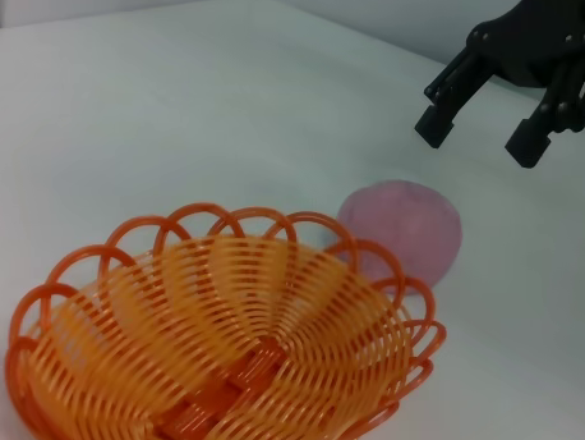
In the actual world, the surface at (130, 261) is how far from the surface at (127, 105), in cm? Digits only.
22.1
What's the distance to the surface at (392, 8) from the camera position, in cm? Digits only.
77.0
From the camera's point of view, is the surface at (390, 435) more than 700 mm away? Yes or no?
no
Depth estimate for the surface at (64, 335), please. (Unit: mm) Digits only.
253
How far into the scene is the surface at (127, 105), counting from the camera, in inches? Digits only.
19.0
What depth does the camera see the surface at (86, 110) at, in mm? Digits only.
460
